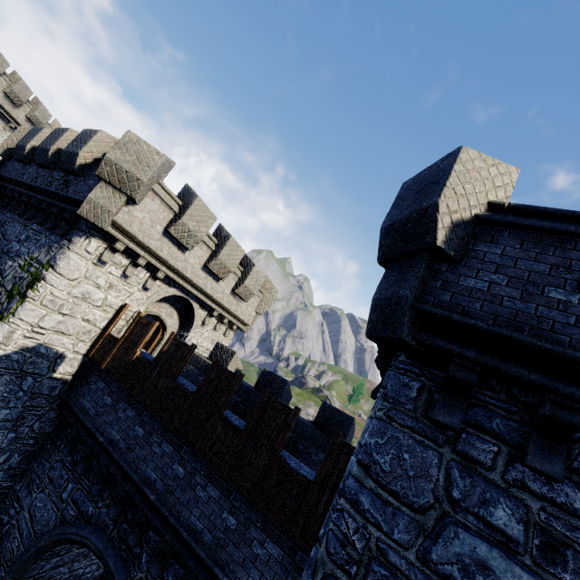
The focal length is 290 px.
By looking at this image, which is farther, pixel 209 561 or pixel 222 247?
pixel 222 247

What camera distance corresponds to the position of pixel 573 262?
373 cm

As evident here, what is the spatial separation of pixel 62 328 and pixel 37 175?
22.9ft

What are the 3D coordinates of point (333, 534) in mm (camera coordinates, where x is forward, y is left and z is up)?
(3746, -568, -3155)

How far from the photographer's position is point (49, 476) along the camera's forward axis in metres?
9.48

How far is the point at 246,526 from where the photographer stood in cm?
650

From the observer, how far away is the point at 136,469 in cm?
802

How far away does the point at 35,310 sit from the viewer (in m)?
8.91

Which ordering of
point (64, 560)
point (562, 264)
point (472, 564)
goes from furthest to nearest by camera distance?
point (64, 560) > point (562, 264) > point (472, 564)

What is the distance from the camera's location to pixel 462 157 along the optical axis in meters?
4.46

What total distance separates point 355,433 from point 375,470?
59.8m

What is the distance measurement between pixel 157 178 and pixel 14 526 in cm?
1201

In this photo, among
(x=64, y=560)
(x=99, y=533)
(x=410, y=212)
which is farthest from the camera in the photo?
(x=64, y=560)

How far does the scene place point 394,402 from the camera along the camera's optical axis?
164 inches

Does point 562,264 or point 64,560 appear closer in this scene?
point 562,264

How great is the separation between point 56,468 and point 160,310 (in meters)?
6.51

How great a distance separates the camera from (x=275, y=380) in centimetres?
1233

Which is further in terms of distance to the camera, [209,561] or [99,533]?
[99,533]

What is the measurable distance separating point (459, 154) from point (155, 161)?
892 cm

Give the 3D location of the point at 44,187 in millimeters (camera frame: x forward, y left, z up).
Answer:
(10898, 9213, 3866)

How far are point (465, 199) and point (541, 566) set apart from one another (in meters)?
4.43

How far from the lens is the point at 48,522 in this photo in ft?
28.7

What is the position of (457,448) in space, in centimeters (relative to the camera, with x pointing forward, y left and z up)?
(366, -211, -199)
